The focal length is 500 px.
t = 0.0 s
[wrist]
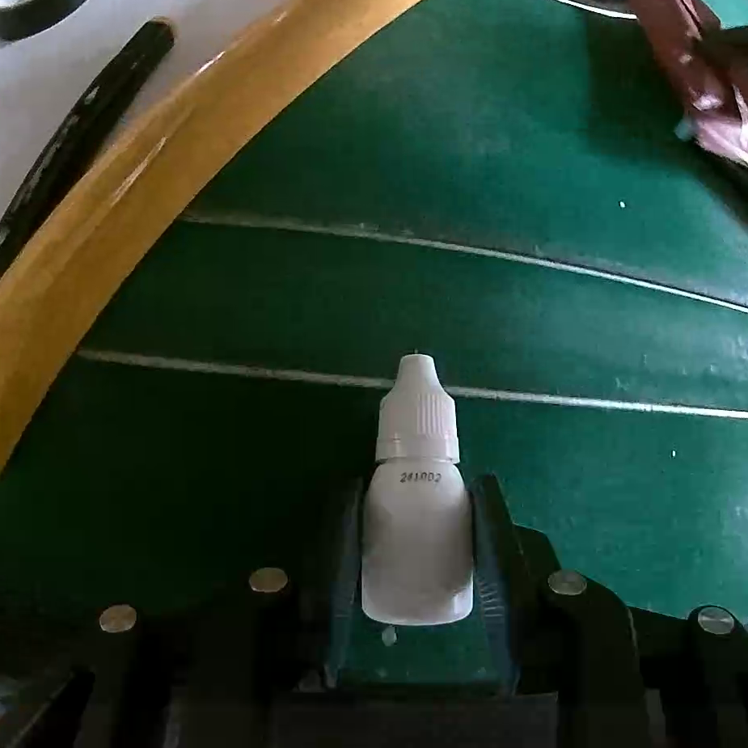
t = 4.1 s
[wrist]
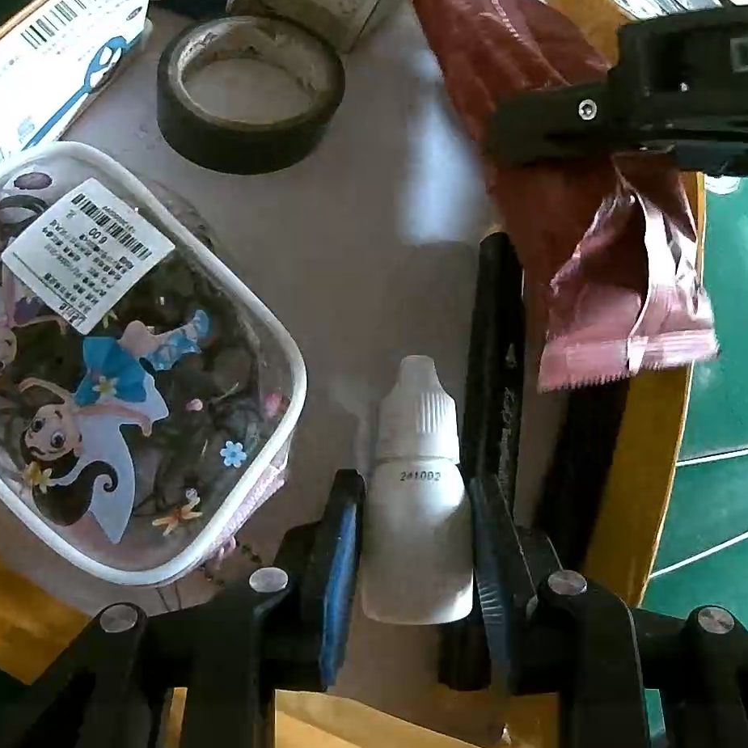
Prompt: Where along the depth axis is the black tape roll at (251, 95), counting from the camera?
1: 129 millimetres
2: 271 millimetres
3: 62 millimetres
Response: 1

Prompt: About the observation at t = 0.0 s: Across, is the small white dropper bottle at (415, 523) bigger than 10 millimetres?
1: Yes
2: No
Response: 1

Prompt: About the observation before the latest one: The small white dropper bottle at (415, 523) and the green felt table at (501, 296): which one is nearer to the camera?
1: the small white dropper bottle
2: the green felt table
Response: 1

